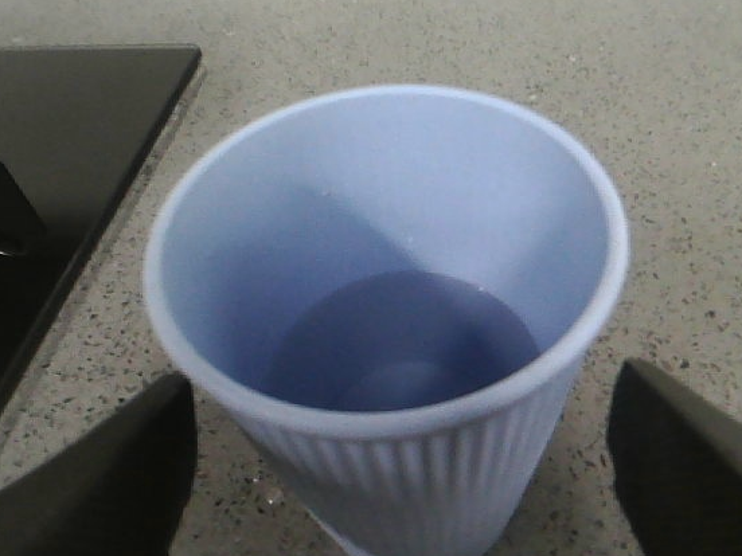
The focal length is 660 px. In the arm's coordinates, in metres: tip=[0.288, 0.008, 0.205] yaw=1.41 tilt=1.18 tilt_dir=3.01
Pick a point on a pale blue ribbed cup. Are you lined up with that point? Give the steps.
Pale blue ribbed cup: pixel (390, 332)
Going straight down, the gripper lands: below the picture
Error right in the picture ≈ -0.008 m
Error up in the picture ≈ 0.049 m
Picture right, in the arm's axes = (cos(yaw), sin(yaw)) = (cos(1.41), sin(1.41)) = (0.160, 0.987)
Picture up, in the arm's axes = (-sin(yaw), cos(yaw)) = (-0.987, 0.160)
Move = error right × picture right + error up × picture up = -0.008 × (0.160, 0.987) + 0.049 × (-0.987, 0.160) = (-0.050, 0.000) m
Target = tip + move = (0.288, 0.008) + (-0.050, 0.000) = (0.238, 0.008) m
Length of the move = √((-0.050)² + 0.000²) = 0.050 m
Lined up (within 0.02 m)? 0.050 ≥ 0.02, so no
